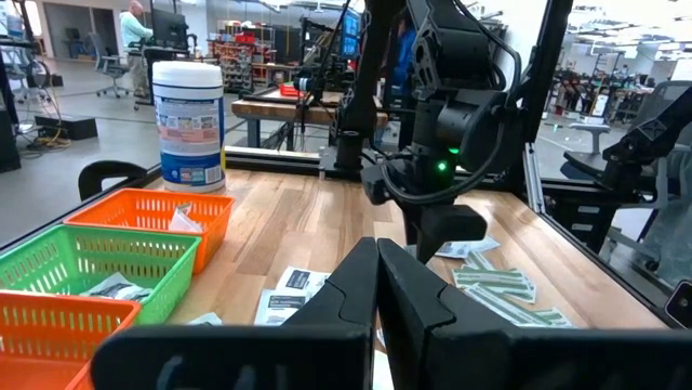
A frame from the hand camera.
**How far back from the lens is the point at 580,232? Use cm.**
Estimated at 78.6cm.

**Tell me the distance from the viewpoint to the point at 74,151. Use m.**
Roughly 2.947m from the viewpoint.

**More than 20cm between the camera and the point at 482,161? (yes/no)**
yes

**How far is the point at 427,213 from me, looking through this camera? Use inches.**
Somewhere near 14.4in.

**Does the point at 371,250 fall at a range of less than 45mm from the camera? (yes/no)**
no

